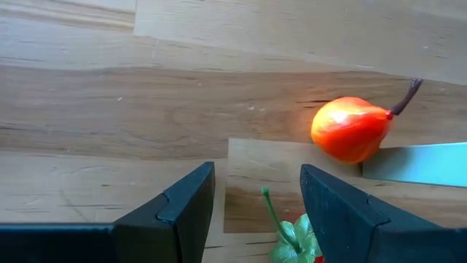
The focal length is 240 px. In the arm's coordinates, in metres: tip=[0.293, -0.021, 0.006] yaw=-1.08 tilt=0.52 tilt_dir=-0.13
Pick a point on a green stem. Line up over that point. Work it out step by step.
Green stem: at (265, 190)
Where the gripper would land: (254, 174)
Error right in the image ≈ 0.005 m
Error up in the image ≈ -0.008 m
Image right, in the arm's axes = (cos(yaw), sin(yaw)) = (cos(-1.08), sin(-1.08)) = (0.471, -0.882)
Image up, in the arm's axes = (-sin(yaw), cos(yaw)) = (0.882, 0.471)
Move = error right × image right + error up × image up = 0.005 × (0.471, -0.882) + (-0.008) × (0.882, 0.471) = (-0.005, -0.008) m
Goal = tip + move = (0.293, -0.021) + (-0.005, -0.008) = (0.288, -0.029) m
Distance to move = √((-0.005)² + (-0.008)²) = 0.009 m
Lined up before the move (within 0.02 m)? 0.009 < 0.02, so yes
